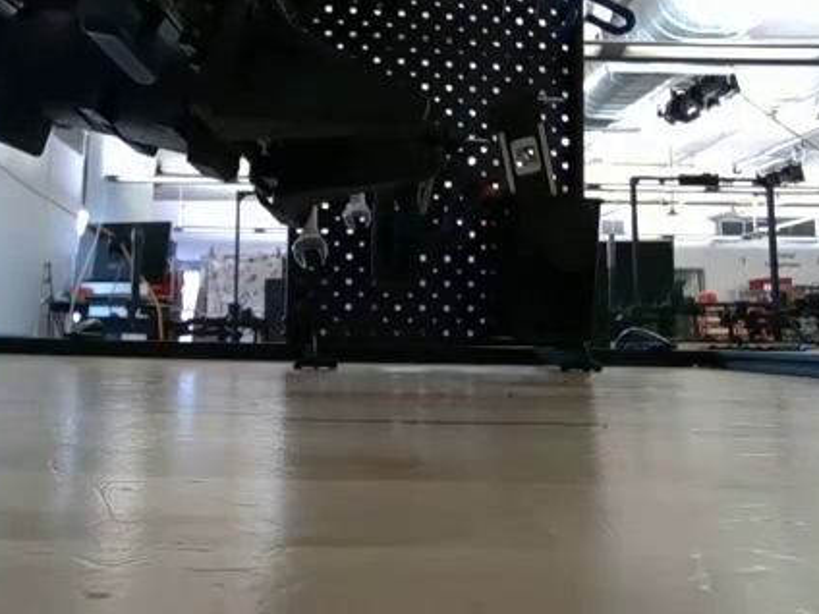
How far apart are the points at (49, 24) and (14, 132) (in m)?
0.058
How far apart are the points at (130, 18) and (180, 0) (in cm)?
3.2
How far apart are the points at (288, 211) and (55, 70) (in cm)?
12.5
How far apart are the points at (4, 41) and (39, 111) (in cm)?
3.3
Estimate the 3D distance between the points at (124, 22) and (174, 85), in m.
0.072
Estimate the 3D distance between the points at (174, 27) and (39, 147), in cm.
14.5
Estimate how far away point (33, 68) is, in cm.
28.4
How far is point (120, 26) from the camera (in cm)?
18.1
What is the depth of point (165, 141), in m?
0.275
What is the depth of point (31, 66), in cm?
28.4
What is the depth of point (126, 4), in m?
0.181
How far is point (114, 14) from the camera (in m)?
0.181
